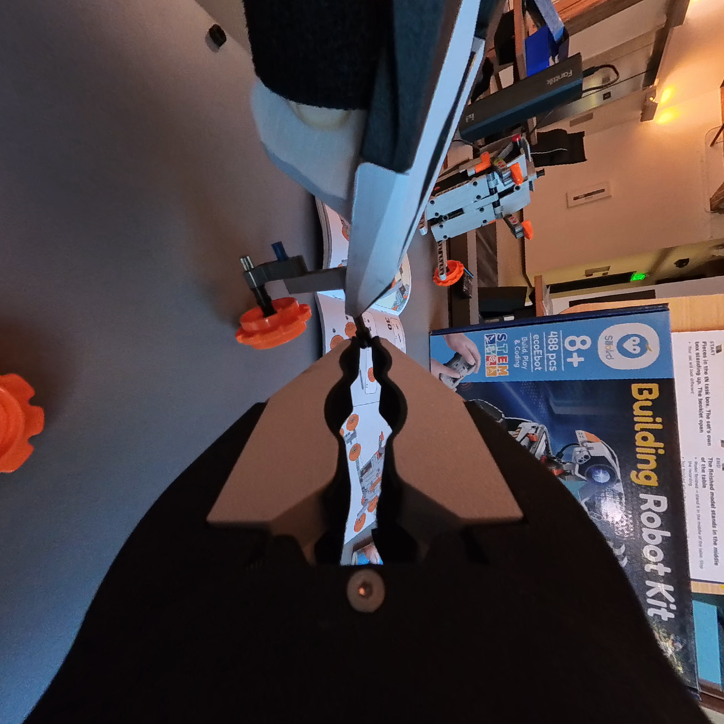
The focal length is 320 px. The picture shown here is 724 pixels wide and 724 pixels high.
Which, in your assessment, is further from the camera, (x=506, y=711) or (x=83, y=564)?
(x=83, y=564)

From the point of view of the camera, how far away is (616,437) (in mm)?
286

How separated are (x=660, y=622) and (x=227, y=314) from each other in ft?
1.355

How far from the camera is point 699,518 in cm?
35.3

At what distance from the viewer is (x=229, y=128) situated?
177 mm

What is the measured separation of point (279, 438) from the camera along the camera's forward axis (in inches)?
3.28

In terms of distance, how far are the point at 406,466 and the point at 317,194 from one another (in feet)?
0.304

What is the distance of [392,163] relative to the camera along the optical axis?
87 mm

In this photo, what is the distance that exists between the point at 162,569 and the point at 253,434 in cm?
3.3

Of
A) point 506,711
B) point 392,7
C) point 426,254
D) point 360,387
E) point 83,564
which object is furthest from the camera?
point 426,254

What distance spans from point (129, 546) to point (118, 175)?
5.56 inches

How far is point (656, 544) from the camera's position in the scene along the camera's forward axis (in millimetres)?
265

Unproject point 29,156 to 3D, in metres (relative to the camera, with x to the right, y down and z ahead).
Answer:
(-0.111, -0.068, 0.112)

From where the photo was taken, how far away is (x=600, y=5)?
90.52 inches

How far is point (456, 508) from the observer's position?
0.065 m

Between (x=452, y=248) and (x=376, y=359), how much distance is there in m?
0.429

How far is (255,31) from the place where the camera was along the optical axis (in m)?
0.079

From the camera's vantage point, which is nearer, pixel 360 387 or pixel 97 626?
pixel 97 626

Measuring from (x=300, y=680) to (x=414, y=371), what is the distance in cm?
8.1

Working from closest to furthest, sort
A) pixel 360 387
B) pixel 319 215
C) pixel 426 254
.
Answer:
1. pixel 319 215
2. pixel 360 387
3. pixel 426 254

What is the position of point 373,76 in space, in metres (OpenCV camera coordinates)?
(0.003, -0.071, 0.081)

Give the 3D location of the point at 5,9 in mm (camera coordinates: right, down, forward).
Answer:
(-115, -114, 109)

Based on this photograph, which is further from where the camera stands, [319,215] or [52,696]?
[319,215]
